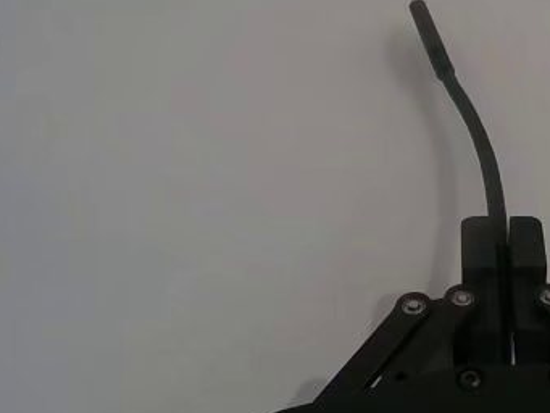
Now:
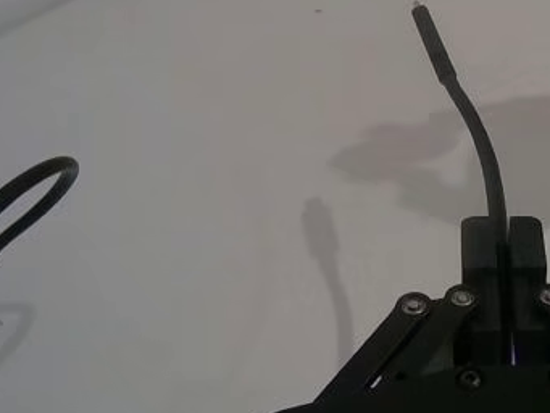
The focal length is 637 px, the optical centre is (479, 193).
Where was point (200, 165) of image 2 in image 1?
[276, 61]
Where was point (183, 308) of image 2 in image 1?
[235, 259]
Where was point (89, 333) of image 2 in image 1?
[109, 274]
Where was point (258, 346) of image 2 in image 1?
[334, 331]
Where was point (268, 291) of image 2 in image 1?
[353, 251]
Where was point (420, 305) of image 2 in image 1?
on the gripper
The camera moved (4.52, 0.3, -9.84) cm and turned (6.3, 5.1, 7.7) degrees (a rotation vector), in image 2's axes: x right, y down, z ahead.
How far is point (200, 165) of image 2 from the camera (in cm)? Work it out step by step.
Match in image 1: (276, 61)
Lens distortion: small
Corrected for the turn = (276, 61) rotated by (-6.3, -5.1, -7.7) degrees = (203, 162)
Shift in x = 203 − 200 = 3 px, too small to triangulate
Depth ≈ 36.4 cm
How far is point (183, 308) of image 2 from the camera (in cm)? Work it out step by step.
Match in image 1: (235, 259)
Lens distortion: small
Corrected for the turn = (235, 259) rotated by (-6.3, -5.1, -7.7) degrees = (178, 373)
Shift in y = 373 − 308 = 65 px
Pixels from centre = 373 − 193 = 180 px
Depth = (focal length × move down − pixels from centre × move ahead) / shift = (637 × 0.3 − 180 × (-9.84)) / 65 = (191.1 − (-1771.2)) / 65 = 1962.3 / 65 = 30.2 cm
